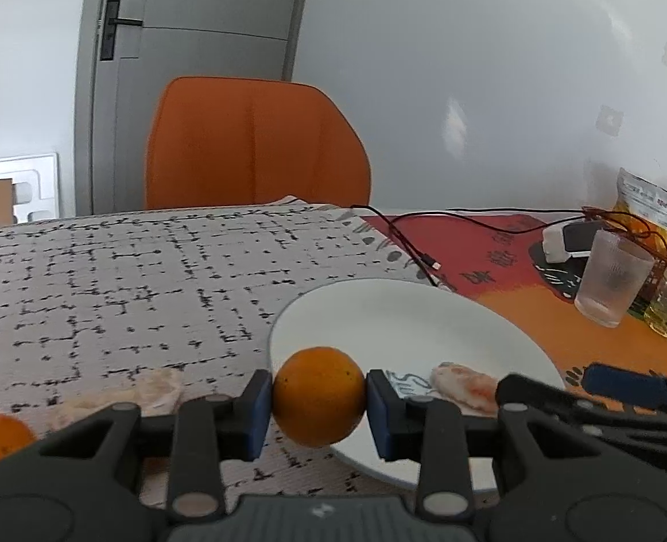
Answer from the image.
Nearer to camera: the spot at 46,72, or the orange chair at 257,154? The orange chair at 257,154.
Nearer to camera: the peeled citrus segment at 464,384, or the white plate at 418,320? The peeled citrus segment.
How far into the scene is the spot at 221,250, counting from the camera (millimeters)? Around 413mm.
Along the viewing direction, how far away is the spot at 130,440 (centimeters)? Around 7.6cm.
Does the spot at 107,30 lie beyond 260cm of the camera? Nope.
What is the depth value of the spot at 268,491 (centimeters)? Around 19.8cm.
